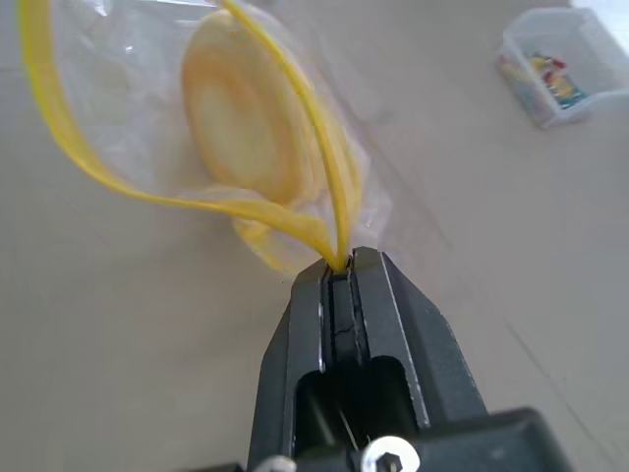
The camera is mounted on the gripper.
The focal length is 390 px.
[INFO] pixel x=431, y=272 z-depth: 26.3 centimetres.
[INFO] viewer distance to pixel x=428, y=269: 26.3 centimetres.
[INFO] distance from camera to the snack at x=247, y=109: 13.8 centimetres.
[INFO] pixel x=343, y=263 distance from lens: 8.7 centimetres.
[INFO] proximity winner pixel x=607, y=422 vs pixel x=268, y=378: Pixel x=268, y=378.
[INFO] pixel x=327, y=291 or pixel x=515, y=307 nearer camera: Pixel x=327, y=291.
[INFO] 3D distance between the snack at x=247, y=109 and pixel x=428, y=269: 17.6 centimetres.
